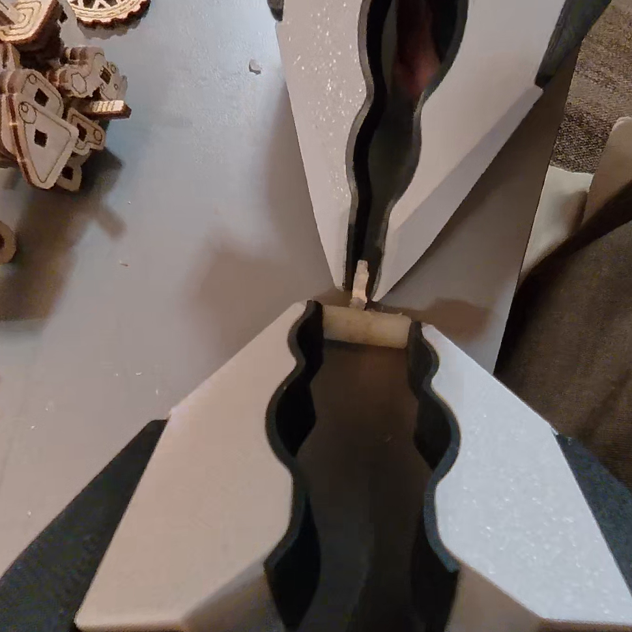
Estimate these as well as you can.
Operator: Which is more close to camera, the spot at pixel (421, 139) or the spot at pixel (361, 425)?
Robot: the spot at pixel (421, 139)
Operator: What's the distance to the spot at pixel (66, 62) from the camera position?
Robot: 14.9 centimetres
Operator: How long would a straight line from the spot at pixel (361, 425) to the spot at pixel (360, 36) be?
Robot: 9.4 centimetres
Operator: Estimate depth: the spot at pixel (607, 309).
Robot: 16.5 centimetres
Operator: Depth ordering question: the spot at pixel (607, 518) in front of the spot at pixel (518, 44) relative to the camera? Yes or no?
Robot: yes
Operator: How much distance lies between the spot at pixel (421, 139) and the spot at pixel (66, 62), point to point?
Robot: 9.2 centimetres
